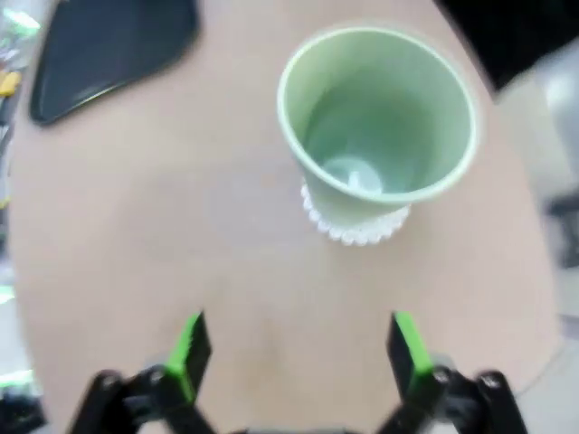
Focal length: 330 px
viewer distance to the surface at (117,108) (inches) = 12.4
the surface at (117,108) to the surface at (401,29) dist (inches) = 13.0
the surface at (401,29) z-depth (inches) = 11.9
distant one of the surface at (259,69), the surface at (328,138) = surface at (259,69)
